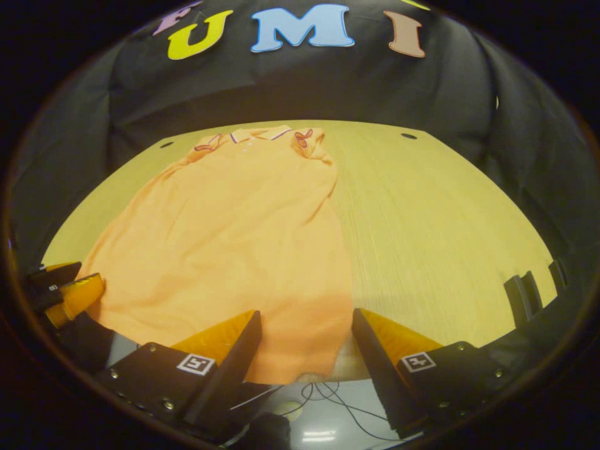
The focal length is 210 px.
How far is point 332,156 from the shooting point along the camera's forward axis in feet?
1.224

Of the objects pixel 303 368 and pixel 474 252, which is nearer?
pixel 303 368

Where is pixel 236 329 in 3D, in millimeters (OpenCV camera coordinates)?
(-42, 77, 109)

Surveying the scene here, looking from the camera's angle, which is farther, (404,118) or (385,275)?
(404,118)

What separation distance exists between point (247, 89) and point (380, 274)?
2.477ft

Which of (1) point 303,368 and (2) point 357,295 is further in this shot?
(2) point 357,295

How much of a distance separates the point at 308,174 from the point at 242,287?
226 millimetres

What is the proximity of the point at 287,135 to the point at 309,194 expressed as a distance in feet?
0.966

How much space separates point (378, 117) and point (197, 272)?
766 millimetres

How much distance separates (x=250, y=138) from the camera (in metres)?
0.460

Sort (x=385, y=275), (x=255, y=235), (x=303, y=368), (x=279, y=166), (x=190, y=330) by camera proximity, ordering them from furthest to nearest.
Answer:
(x=279, y=166) > (x=255, y=235) > (x=385, y=275) > (x=190, y=330) > (x=303, y=368)

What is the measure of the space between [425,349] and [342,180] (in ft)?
0.918

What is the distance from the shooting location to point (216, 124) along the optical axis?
25.31 inches

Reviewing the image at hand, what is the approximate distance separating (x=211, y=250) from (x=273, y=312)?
10.6 cm

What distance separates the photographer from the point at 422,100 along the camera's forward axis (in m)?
0.494

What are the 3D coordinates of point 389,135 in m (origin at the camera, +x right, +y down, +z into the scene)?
(0.267, -0.312, 0.505)

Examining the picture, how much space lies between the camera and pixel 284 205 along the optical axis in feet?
0.842

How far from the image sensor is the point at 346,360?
11.9cm

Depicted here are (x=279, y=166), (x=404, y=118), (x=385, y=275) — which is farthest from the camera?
(x=404, y=118)

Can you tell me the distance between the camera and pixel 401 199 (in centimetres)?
26.5

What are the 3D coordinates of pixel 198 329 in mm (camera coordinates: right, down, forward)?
(-92, 104, 138)

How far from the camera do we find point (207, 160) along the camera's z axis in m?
0.381

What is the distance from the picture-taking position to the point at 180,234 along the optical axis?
224mm
